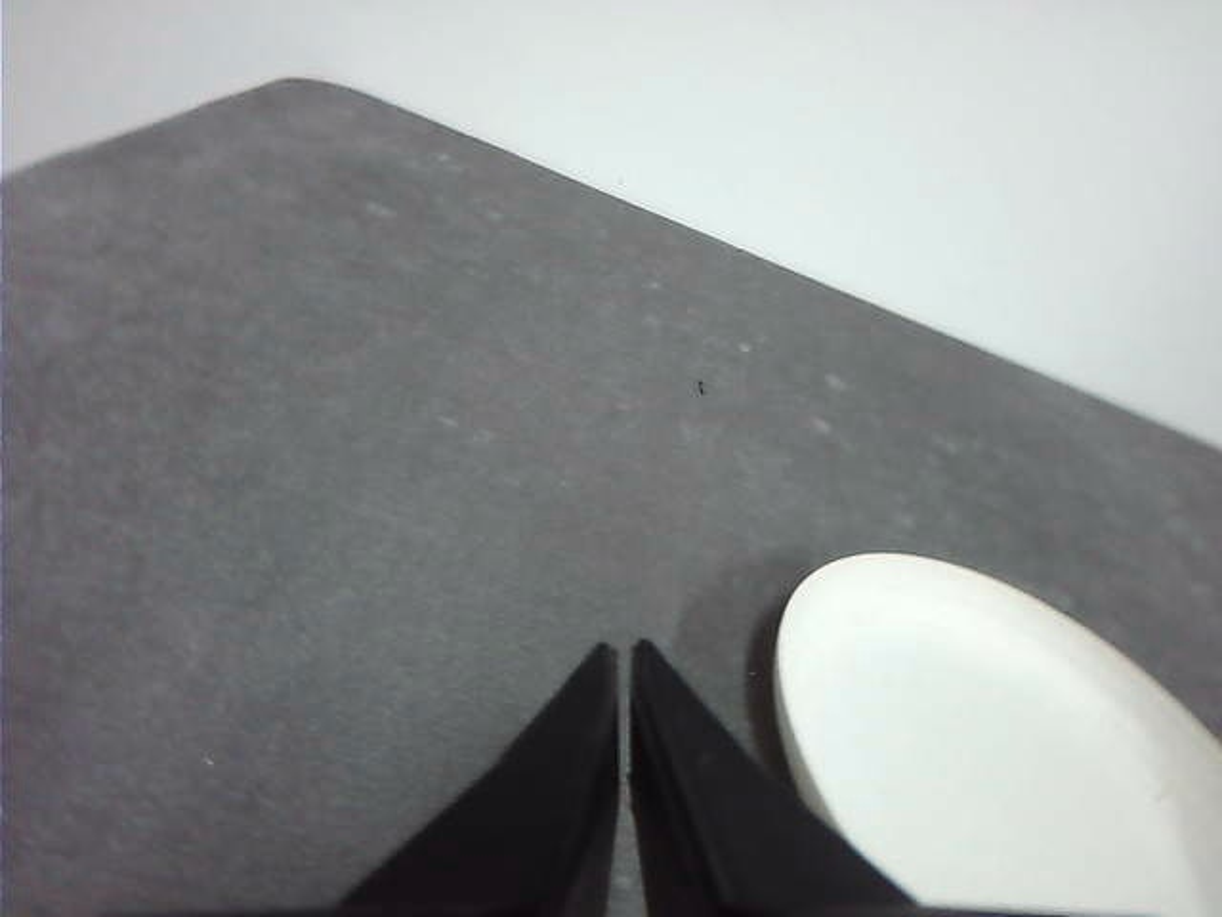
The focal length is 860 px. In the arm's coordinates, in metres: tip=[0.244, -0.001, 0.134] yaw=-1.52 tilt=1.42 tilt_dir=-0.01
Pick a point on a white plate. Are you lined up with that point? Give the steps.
White plate: at (974, 747)
Where the gripper would land if lowered straight down: below the image
Gap right in the image ~ 0.177 m
Gap up in the image ~ 0.133 m
Image right, in the arm's axes = (cos(yaw), sin(yaw)) = (cos(-1.52), sin(-1.52)) = (0.051, -0.999)
Image up, in the arm's axes = (-sin(yaw), cos(yaw)) = (0.999, 0.051)
Move = gap right * image right + gap up * image up = 0.177 * (0.051, -0.999) + 0.133 * (0.999, 0.051) = (0.142, -0.170) m
New position = tip + move = (0.244, -0.001) + (0.142, -0.170) = (0.386, -0.171) m
Distance to move = sqrt(0.142**2 + (-0.170)**2) = 0.222 m
Lined up (within 0.02 m)? 0.222 >= 0.02, so no
